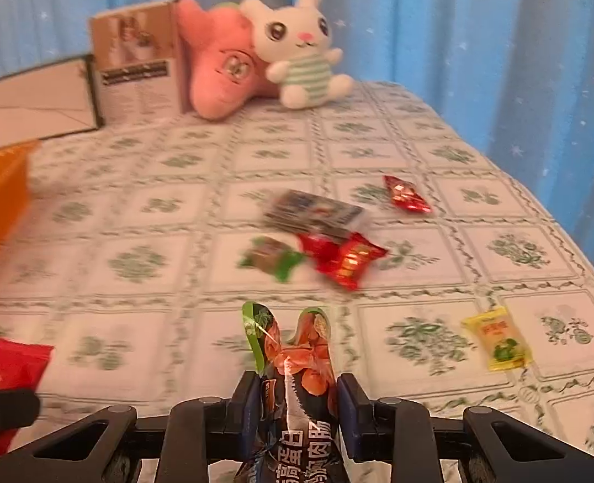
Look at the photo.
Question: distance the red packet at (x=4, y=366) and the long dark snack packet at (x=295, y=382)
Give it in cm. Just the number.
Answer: 15

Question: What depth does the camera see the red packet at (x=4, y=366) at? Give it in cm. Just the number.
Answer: 16

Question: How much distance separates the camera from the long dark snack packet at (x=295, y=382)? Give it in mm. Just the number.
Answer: 128

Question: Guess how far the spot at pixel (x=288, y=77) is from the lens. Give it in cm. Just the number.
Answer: 55

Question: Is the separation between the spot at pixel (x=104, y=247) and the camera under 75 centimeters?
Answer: Yes.

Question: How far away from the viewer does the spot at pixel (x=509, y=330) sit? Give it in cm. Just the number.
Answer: 22

